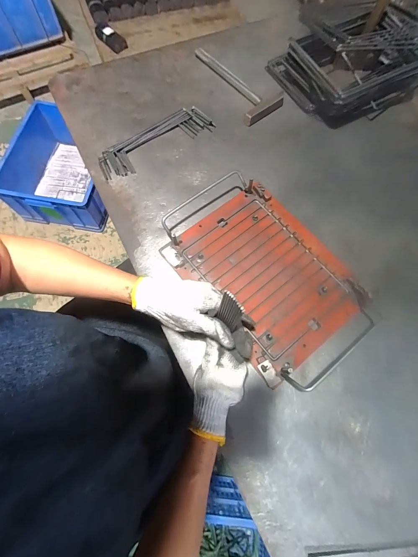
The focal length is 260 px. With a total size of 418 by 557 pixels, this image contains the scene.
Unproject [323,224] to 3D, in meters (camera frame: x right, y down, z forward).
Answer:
(0.228, -0.108, 0.519)

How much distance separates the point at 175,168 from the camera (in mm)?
543

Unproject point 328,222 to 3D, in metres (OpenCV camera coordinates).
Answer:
(0.238, -0.112, 0.521)

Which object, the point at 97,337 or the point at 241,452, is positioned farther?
the point at 241,452

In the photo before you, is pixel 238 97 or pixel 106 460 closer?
pixel 106 460

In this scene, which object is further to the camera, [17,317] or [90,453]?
[17,317]

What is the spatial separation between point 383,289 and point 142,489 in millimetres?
475

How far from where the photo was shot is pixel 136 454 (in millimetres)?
266

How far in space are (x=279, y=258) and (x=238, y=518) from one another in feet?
2.321

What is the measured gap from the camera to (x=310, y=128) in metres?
0.569

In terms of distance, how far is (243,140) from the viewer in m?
0.575

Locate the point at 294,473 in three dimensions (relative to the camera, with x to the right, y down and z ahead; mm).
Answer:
(124, 282, 379)

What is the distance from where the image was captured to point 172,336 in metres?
0.443

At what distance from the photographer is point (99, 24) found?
1.642m

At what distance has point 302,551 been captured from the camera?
34.7 cm

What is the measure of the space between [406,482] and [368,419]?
9.1 cm

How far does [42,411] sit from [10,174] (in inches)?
55.66

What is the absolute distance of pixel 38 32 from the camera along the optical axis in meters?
1.480

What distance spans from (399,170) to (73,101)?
0.743 m

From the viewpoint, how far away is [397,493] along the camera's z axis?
1.215 feet

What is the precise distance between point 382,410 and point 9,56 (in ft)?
7.458

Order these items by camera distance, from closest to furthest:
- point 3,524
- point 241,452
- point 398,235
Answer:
point 3,524, point 241,452, point 398,235

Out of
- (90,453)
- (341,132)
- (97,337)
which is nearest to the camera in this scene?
(90,453)
